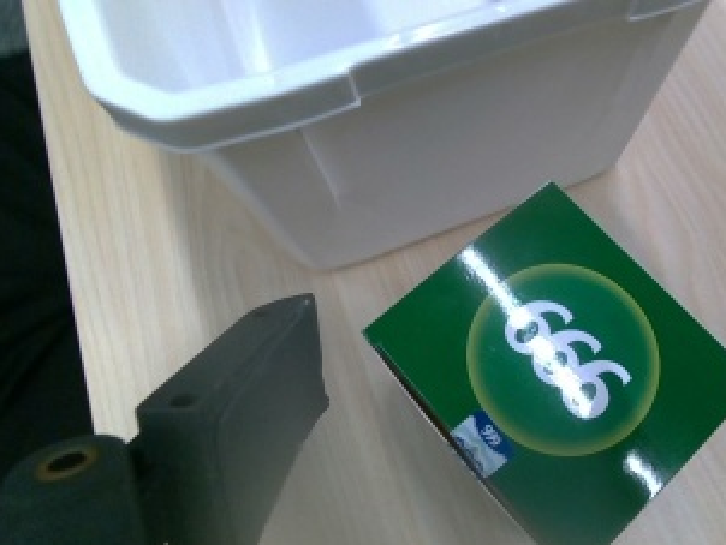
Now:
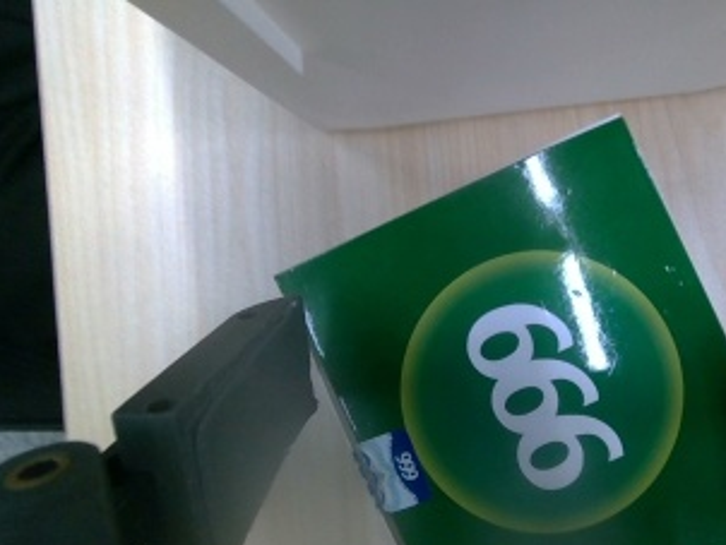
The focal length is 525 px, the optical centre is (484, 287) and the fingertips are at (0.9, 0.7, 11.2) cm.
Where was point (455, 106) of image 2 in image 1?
[426, 226]
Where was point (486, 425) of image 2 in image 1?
[536, 387]
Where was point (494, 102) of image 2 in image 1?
[452, 216]
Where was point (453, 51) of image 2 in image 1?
[432, 175]
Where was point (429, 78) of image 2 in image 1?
[413, 202]
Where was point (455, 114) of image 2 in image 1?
[425, 233]
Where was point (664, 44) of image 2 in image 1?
[557, 146]
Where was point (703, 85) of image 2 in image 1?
[585, 174]
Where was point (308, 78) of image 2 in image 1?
[336, 215]
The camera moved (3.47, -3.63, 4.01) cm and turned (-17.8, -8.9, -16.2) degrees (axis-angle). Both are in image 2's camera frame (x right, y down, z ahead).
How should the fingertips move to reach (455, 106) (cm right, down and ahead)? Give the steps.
In image 1: (426, 226)
Lens distortion: small
Without the rotation = (426, 226) rotated by (17.8, 8.9, 16.2) degrees = (551, 47)
Disparity in x = 551 - 455 = 96 px
Pixels from centre = 551 - 484 = 67 px
Depth = (focal length · move right - pixels from centre · move ahead) / disparity = (525 · 3.47 - 67 · 4.01) / 96 = (1821.75 - 268.67) / 96 = 1553.08 / 96 = 16.2 cm
Right of the camera = (x - centre x) · depth / focal length = (455 - 484) · 16.2 / 525 = -0.9 cm
Down from the camera = (y - centre y) · depth / focal length = (106 - 287) · 16.2 / 525 = -5.6 cm
From the fingertips = (right, down, depth) - fingertips = (-0.9, -5.6, 16.2) - (0.9, 0.7, 11.2) = (-1.8, -6.3, 5.0) cm
Would closing now pinch that exact spot? no
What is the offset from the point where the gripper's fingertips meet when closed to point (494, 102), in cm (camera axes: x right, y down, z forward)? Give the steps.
In image 1: (452, 216)
Lens distortion: small
Without the rotation = (452, 216) rotated by (17.8, 8.9, 16.2) degrees = (582, 43)
Disparity in x = 582 - 494 = 88 px
Pixels from centre = 582 - 484 = 98 px
Depth = (focal length · move right - pixels from centre · move ahead) / disparity = (525 · 3.47 - 98 · 4.01) / 88 = (1821.75 - 392.98) / 88 = 1428.77 / 88 = 16.2 cm
Right of the camera = (x - centre x) · depth / focal length = (494 - 484) · 16.2 / 525 = 0.3 cm
Down from the camera = (y - centre y) · depth / focal length = (102 - 287) · 16.2 / 525 = -5.7 cm
From the fingertips = (right, down, depth) - fingertips = (0.3, -5.7, 16.2) - (0.9, 0.7, 11.2) = (-0.6, -6.4, 5.0) cm
Would closing now pinch that exact spot? no
